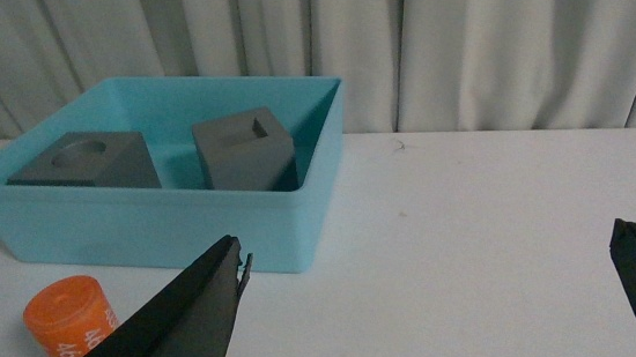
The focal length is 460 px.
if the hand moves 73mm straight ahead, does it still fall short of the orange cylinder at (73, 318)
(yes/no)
yes
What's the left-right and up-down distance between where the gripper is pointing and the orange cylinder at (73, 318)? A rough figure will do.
For a straight-on approach to the orange cylinder at (73, 318), shift the end effector 207mm to the left and 189mm down.
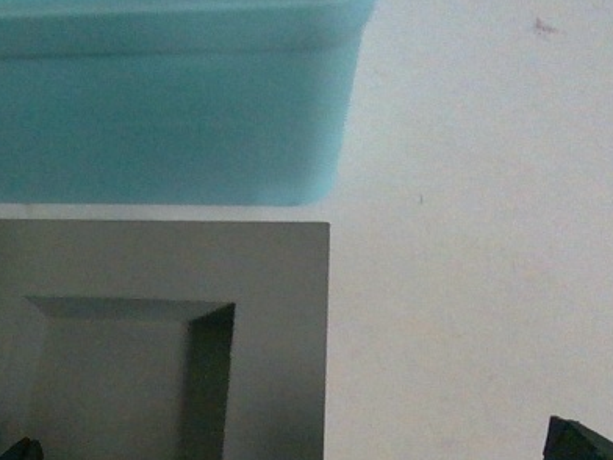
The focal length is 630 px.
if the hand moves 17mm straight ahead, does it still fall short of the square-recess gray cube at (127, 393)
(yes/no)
yes
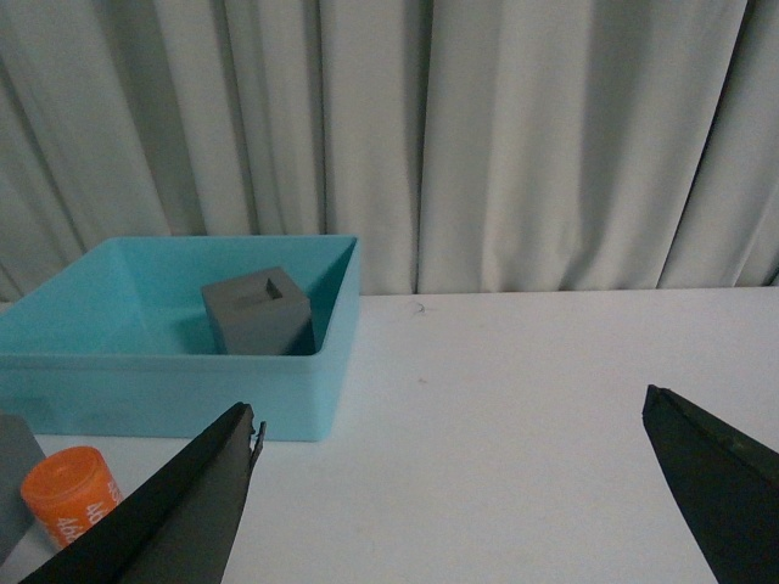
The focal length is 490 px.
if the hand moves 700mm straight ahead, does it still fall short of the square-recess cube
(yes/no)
no
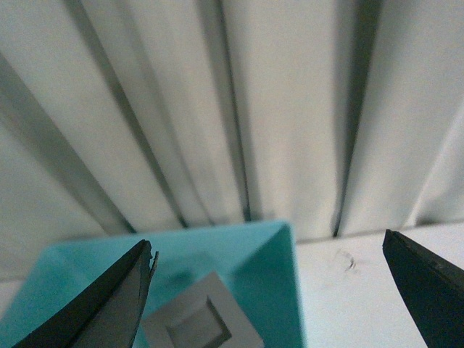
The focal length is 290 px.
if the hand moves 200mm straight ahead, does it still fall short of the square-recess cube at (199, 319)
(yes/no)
no
